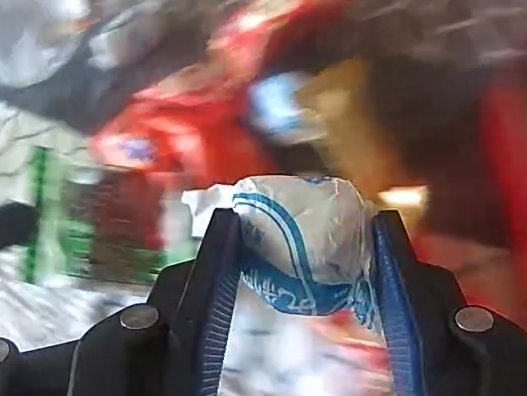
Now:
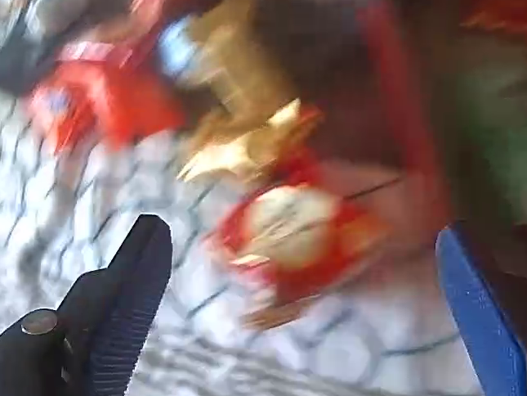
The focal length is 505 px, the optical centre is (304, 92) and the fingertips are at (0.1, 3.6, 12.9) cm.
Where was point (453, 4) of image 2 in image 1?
out of view
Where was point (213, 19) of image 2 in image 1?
[324, 81]
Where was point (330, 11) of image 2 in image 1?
[436, 77]
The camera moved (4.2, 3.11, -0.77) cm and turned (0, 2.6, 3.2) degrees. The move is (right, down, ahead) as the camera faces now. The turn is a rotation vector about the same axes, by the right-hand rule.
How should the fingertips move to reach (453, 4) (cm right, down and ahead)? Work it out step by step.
Match in image 1: out of view, so can't triangulate
Depth ≈ 23.4 cm
Right of the camera ≈ 7.2 cm
Down from the camera ≈ -4.3 cm
Offset = (right, down, depth) − fingertips = (7.2, -4.3, 23.4) − (0.1, 3.6, 12.9) = (7.1, -7.9, 10.5) cm
Would the fingertips close on that exact spot? no
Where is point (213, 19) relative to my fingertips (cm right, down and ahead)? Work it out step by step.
Match in image 1: (324, 81)
Lens distortion: small
Without the rotation = (324, 81) rotated by (0, -2.6, -3.2) degrees = (300, 81)
Parallax in x = 300 − 213 = 87 px
Pixels from centre = 300 − 304 = -4 px
Depth = (focal length × move right − pixels from centre × move ahead) / parallax = (505 × 4.2 − (-4) × (-0.77)) / 87 = (2121 − 3.08) / 87 = 2117.92 / 87 = 24.3 cm
Right of the camera = (x − centre x) × depth / focal length = (213 − 304) × 24.3 / 505 = -4.4 cm
Down from the camera = (y − centre y) × depth / focal length = (19 − 92) × 24.3 / 505 = -3.5 cm
Offset = (right, down, depth) − fingertips = (-4.4, -3.5, 24.3) − (0.1, 3.6, 12.9) = (-4.5, -7.1, 11.4) cm
Would the fingertips close on that exact spot? no
